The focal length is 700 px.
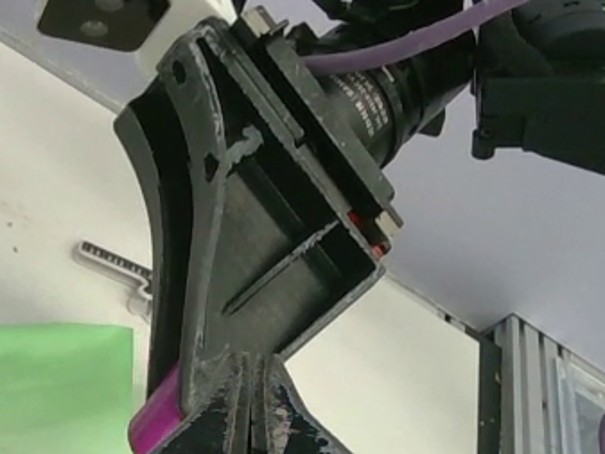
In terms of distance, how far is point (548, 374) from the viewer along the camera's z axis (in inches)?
30.91

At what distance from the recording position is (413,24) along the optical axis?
28.0cm

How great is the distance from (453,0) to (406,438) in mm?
431

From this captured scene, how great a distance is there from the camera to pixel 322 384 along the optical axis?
59.3cm

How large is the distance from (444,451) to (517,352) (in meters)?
0.197

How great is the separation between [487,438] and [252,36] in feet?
1.845

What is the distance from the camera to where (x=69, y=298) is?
1.659ft

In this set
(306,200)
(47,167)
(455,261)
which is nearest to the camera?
(306,200)

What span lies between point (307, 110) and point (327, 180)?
0.024m

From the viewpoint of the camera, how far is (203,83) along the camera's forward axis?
0.217m

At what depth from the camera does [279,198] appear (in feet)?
0.767

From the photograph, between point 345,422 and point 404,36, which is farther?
point 345,422

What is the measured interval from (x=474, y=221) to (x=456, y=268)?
0.069 metres

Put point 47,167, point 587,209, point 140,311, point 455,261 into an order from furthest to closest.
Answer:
1. point 455,261
2. point 587,209
3. point 47,167
4. point 140,311

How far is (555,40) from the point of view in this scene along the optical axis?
0.266m

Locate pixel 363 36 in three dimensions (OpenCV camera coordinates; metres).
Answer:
(0.023, -0.073, 0.276)

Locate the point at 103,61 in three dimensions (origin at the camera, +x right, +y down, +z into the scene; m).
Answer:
(-0.200, -0.165, 0.702)

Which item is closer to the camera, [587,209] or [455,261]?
[587,209]

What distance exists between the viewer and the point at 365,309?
687mm

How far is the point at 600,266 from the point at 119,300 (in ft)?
1.678

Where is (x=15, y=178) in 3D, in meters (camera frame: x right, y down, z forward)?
(-0.228, -0.038, 0.546)

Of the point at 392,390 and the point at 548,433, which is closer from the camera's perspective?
the point at 392,390

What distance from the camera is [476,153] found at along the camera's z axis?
0.295 meters
